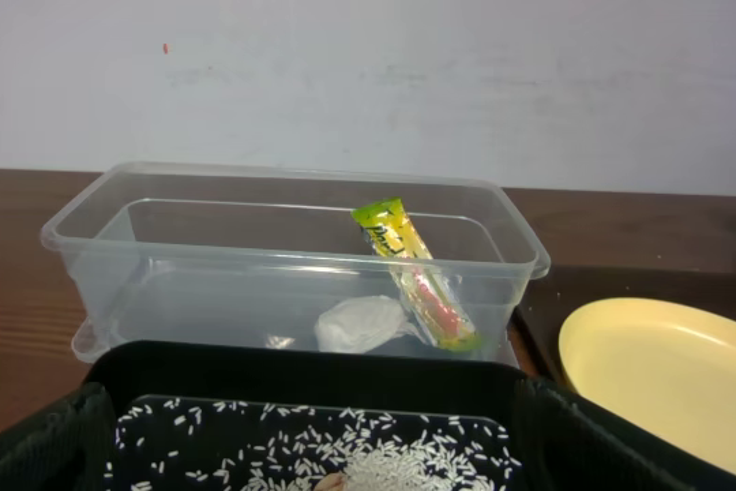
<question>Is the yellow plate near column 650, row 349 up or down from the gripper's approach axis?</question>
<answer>down</answer>
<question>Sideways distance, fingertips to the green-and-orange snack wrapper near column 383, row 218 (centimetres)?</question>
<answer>right: 5.7</answer>
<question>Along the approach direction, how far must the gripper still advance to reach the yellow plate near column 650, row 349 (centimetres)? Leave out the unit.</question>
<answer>19.6</answer>
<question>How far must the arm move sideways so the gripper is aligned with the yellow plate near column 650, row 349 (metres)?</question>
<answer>right: 0.261</answer>
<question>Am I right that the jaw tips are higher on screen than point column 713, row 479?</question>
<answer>yes</answer>
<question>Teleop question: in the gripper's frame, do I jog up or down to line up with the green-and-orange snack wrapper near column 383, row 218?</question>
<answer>down</answer>
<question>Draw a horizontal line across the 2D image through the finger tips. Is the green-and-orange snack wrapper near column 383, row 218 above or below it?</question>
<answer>above</answer>
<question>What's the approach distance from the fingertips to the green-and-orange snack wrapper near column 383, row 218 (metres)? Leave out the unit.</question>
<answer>0.245</answer>
